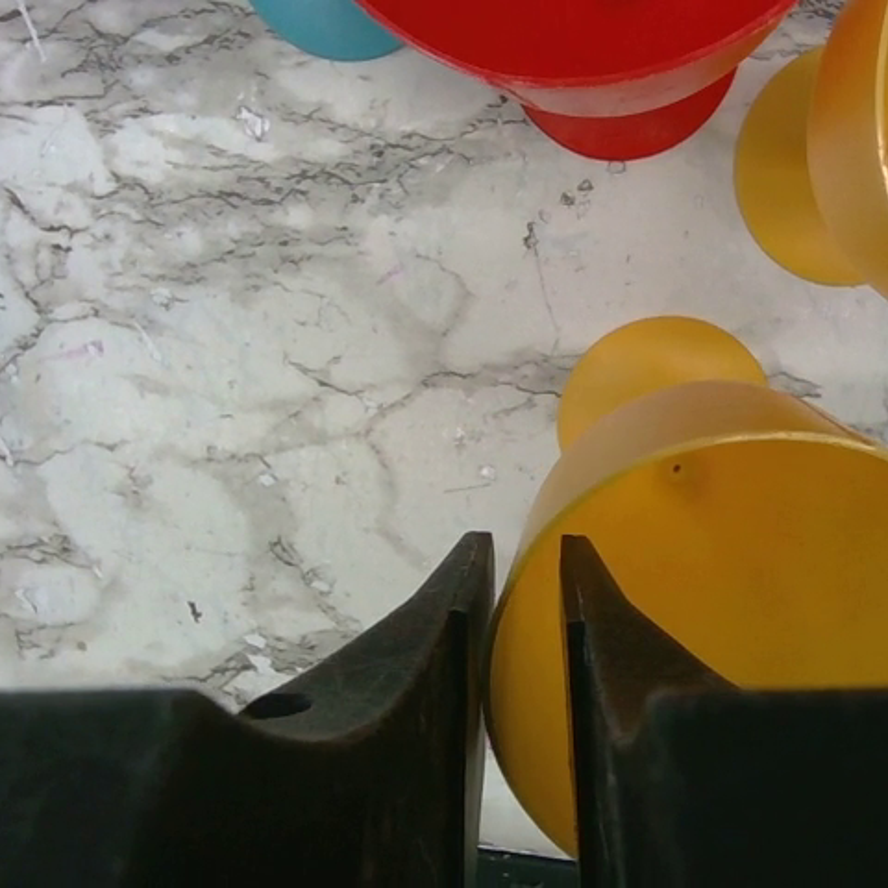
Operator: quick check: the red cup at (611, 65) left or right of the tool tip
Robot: right
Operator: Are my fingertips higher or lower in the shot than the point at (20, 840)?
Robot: higher
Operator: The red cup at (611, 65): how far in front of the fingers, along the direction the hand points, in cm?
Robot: 2.0 centimeters
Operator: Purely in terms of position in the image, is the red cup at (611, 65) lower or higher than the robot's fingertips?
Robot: higher
